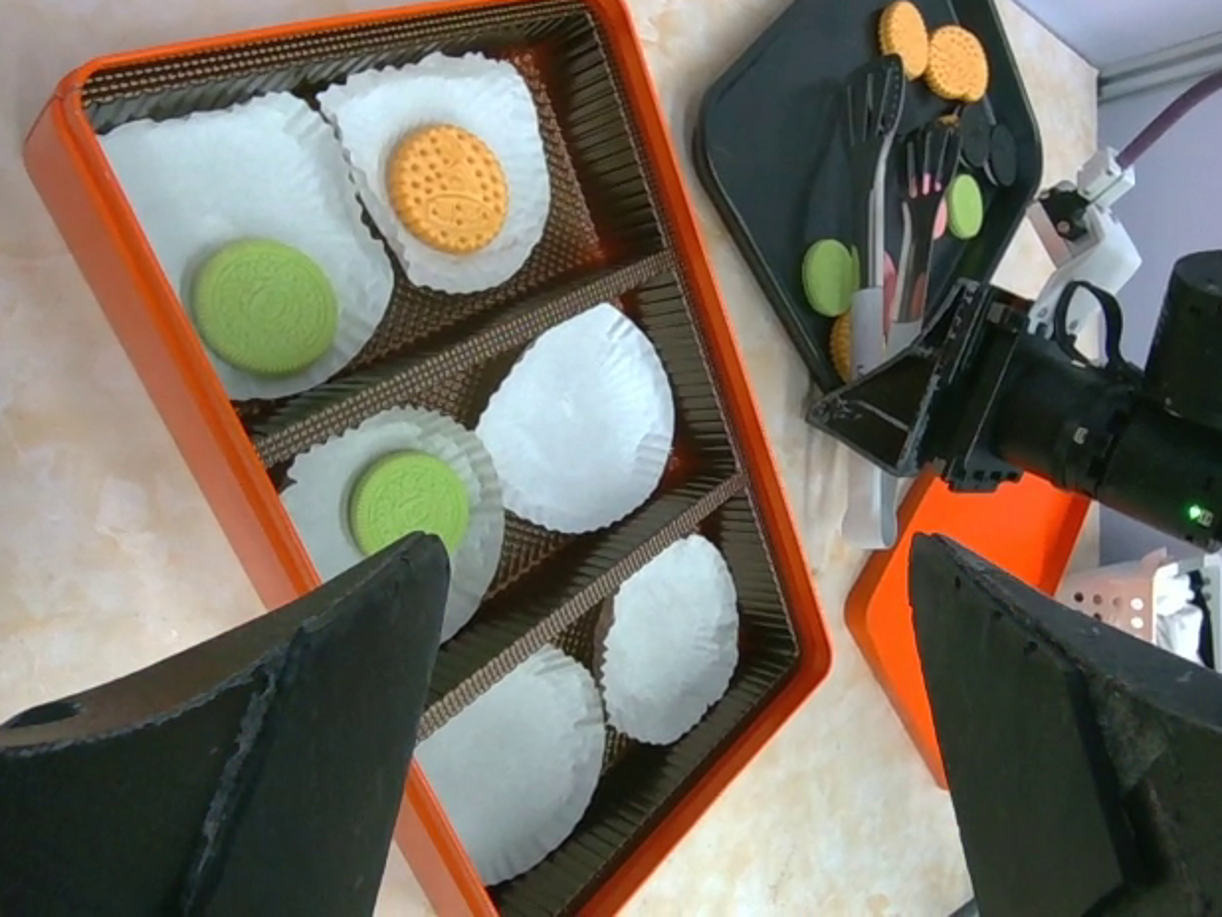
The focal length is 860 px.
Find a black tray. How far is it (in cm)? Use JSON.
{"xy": [767, 125], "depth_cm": 47.4}
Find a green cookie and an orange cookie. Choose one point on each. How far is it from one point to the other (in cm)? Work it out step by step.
Green cookie: at (266, 304), depth ≈ 27.7 cm
Orange cookie: at (446, 185), depth ≈ 32.0 cm
Difference across the image ≈ 7.0 cm
Depth difference = 32.0 − 27.7 = 4.3 cm
Distance = √(difference across the image² + depth difference²) = √(7.0² + 4.3²) = 8.2 cm
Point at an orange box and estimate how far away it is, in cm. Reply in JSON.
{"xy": [644, 262], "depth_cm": 35.0}
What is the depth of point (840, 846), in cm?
52.0
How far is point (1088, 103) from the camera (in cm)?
80.5
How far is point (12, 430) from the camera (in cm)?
24.2
